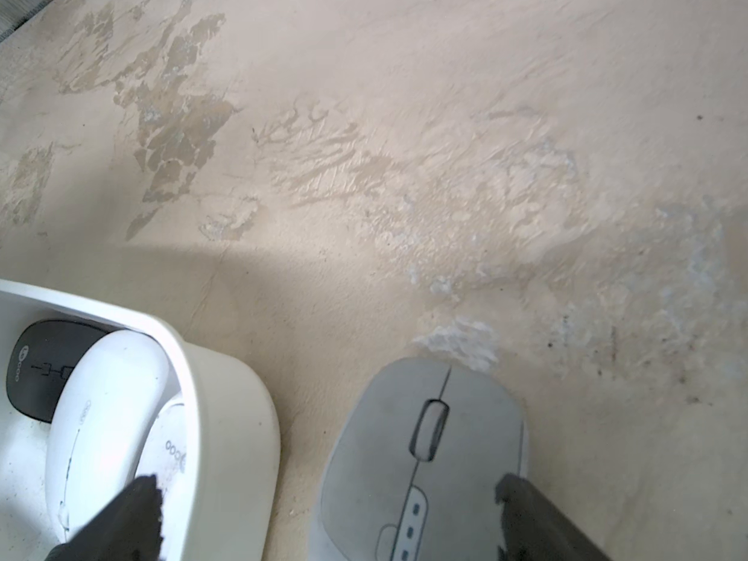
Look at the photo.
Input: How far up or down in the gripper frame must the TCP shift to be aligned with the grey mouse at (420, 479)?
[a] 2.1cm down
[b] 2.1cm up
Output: a
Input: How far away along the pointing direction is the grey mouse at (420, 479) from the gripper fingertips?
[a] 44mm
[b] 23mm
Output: b
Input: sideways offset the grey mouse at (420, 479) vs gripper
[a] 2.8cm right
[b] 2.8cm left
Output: a
